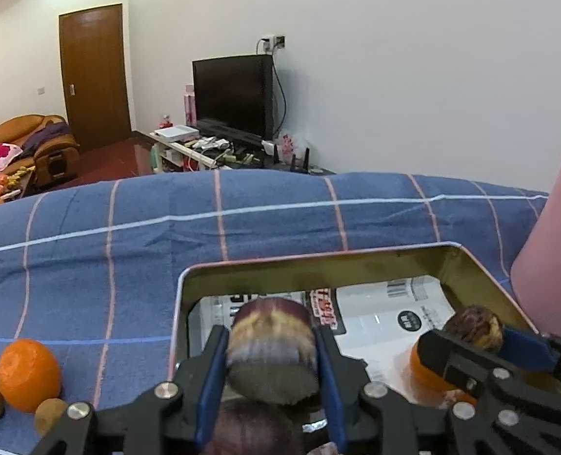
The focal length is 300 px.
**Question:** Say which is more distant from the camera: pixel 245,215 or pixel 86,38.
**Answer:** pixel 86,38

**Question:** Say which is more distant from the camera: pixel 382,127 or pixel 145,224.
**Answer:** pixel 382,127

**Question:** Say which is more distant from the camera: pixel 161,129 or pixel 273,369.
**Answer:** pixel 161,129

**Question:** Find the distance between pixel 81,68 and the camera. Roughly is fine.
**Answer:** 2896 millimeters

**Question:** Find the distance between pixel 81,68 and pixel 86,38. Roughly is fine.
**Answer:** 437 millimeters

